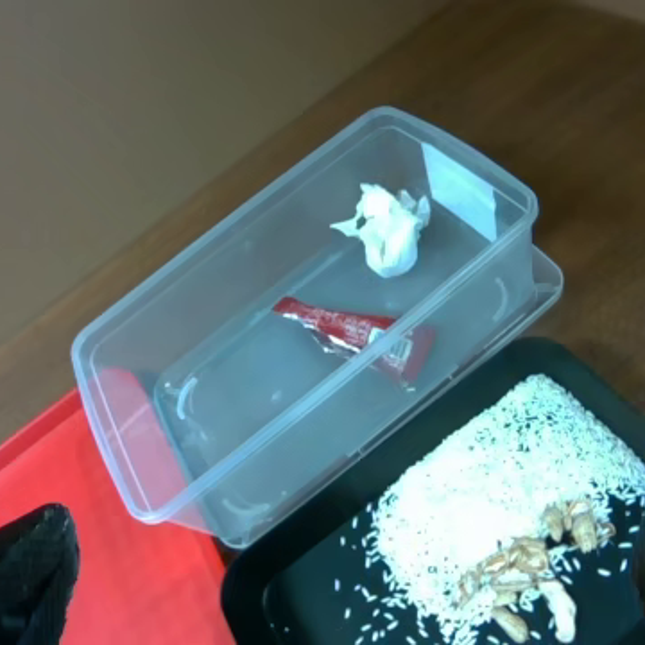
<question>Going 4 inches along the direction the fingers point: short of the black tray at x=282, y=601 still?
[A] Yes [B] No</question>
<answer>A</answer>
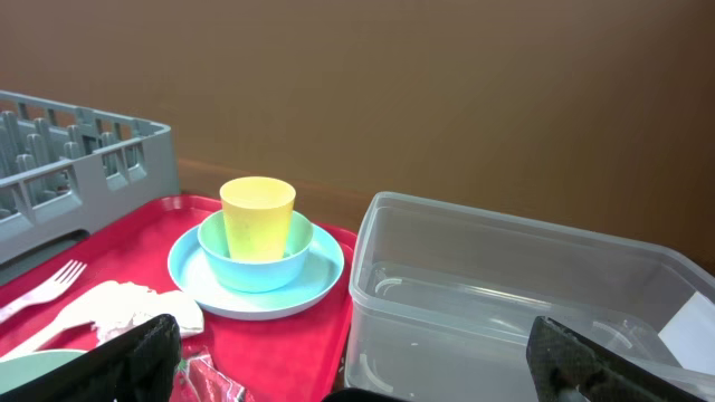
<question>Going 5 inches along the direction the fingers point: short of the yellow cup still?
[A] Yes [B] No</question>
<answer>A</answer>
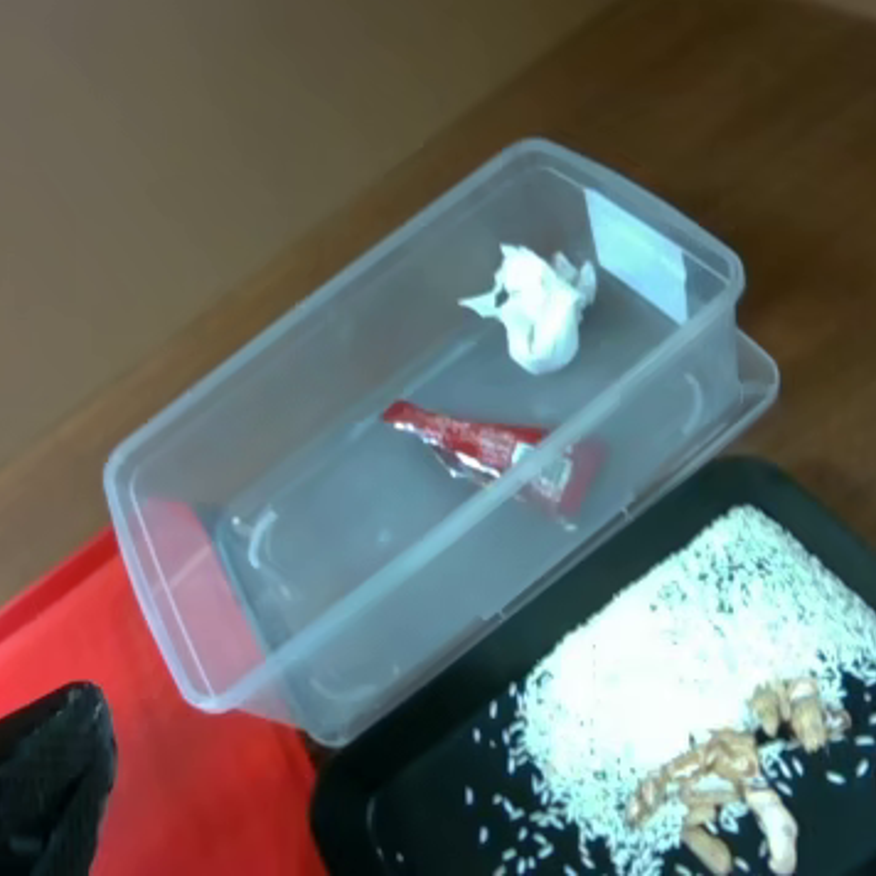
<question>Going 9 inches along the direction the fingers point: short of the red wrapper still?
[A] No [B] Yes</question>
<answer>B</answer>
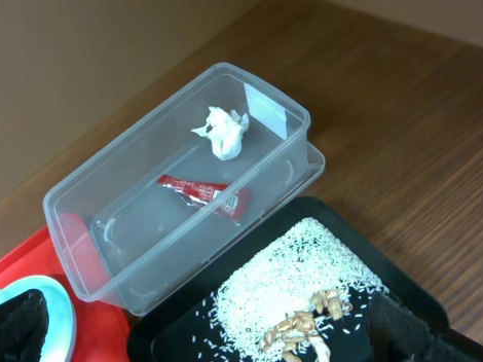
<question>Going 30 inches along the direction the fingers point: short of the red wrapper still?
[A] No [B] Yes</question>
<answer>A</answer>
